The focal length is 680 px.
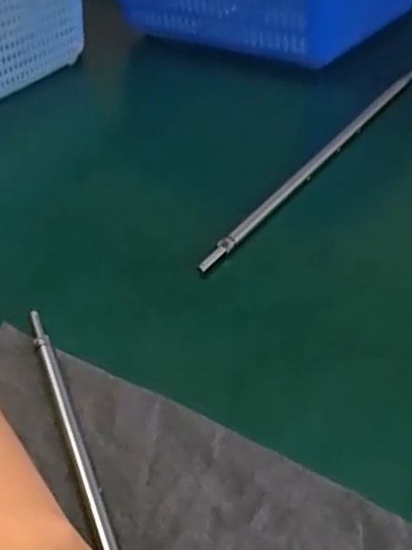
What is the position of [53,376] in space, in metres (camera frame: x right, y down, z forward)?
(-0.062, 0.042, 0.273)

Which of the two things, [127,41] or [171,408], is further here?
[127,41]

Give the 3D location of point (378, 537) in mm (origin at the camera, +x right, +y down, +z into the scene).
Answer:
(54, 82, 206)

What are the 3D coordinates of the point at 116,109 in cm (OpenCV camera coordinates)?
(-7.6, -13.7, 59.4)

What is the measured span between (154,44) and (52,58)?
95 mm

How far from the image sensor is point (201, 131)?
593 mm

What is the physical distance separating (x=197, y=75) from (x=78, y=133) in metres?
0.110

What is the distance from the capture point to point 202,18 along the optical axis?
53.9 centimetres

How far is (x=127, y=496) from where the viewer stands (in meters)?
0.227

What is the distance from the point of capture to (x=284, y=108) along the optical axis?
557 millimetres

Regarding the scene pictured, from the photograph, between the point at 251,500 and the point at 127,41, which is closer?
the point at 251,500

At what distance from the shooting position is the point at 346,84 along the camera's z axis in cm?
53.7

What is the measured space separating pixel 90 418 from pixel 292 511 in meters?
0.088

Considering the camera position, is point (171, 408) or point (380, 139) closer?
point (171, 408)

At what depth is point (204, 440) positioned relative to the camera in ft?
0.795

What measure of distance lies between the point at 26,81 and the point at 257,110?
182 millimetres

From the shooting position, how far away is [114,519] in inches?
8.67

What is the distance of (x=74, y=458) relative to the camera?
0.782 ft

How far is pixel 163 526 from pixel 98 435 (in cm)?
5.1

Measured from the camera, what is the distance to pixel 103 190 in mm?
619

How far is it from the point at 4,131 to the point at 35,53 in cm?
8.4

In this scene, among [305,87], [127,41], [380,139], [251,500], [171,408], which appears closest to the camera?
[251,500]

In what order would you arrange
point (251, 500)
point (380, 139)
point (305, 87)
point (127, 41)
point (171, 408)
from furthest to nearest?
point (127, 41) > point (305, 87) > point (380, 139) > point (171, 408) > point (251, 500)
